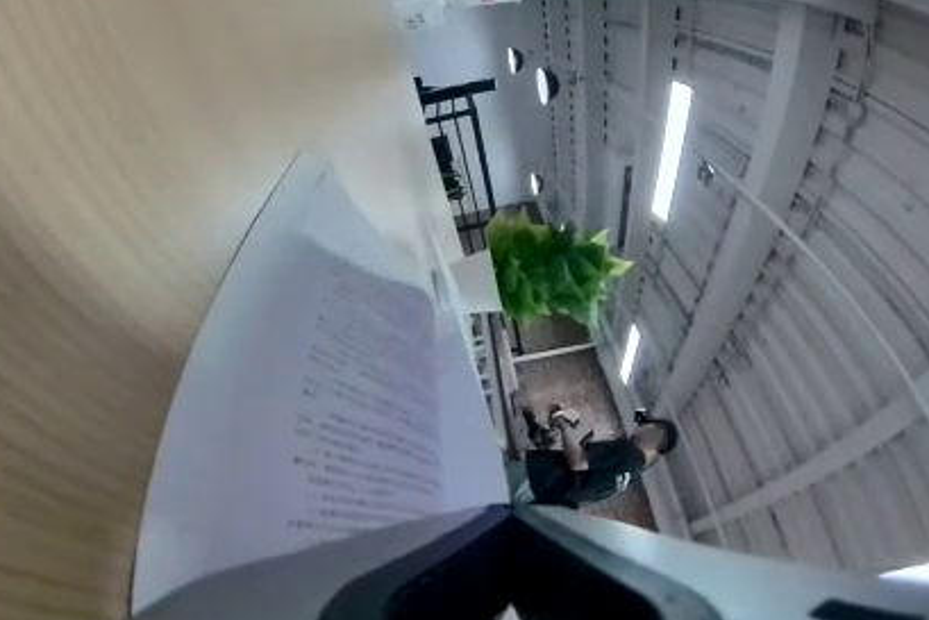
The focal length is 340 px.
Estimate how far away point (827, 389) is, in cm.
195.5
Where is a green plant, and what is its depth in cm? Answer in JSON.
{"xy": [548, 266], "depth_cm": 52.1}
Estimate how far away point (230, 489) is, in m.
0.091
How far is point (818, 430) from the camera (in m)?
2.064
